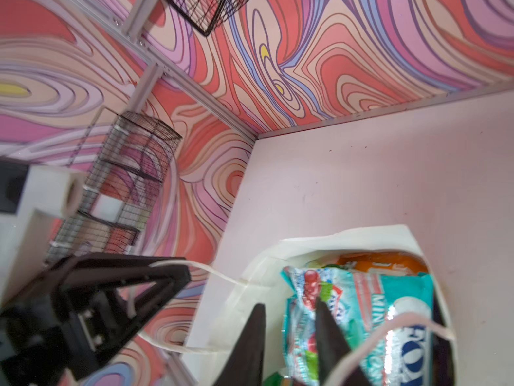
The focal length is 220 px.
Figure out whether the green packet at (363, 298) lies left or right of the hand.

right

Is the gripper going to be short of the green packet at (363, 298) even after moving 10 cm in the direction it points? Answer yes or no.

no

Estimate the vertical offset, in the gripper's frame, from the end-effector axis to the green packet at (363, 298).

down: 8.9 cm

